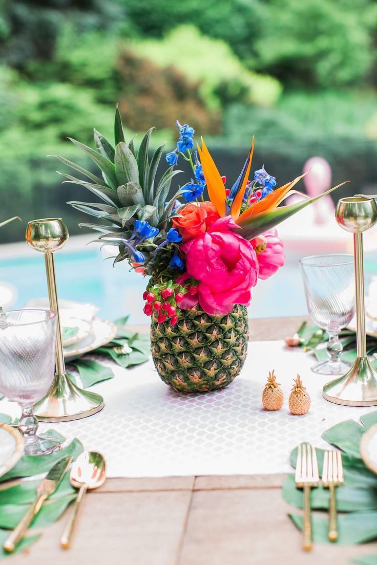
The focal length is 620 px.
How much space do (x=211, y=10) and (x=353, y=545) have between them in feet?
40.0

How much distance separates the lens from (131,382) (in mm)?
1059

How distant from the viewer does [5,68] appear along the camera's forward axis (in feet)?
33.5

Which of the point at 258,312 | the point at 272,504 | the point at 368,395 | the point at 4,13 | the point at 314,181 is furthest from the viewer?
the point at 4,13

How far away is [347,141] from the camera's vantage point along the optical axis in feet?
25.9

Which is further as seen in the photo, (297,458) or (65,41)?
(65,41)

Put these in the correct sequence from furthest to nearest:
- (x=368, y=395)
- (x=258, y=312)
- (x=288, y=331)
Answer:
(x=258, y=312) → (x=288, y=331) → (x=368, y=395)

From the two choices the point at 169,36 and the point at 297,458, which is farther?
the point at 169,36

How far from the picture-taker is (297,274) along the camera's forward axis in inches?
195

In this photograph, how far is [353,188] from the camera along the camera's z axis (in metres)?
8.01

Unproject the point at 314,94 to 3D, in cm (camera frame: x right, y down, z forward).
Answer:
(237, -354, 1174)

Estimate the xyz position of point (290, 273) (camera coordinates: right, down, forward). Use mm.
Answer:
(804, -75, 4906)

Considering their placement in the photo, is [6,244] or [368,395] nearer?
[368,395]

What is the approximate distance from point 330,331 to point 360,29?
12236 millimetres

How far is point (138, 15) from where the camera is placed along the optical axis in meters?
11.4

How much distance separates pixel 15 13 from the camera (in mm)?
10539

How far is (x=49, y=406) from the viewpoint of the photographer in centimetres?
94

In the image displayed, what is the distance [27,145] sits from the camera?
10.1 meters

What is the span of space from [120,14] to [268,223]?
37.4ft

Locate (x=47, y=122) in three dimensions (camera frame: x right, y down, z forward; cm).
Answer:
(-230, -261, 1018)

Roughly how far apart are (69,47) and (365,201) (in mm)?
10861

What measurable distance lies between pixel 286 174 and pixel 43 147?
4.49 meters

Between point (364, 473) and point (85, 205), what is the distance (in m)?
0.52
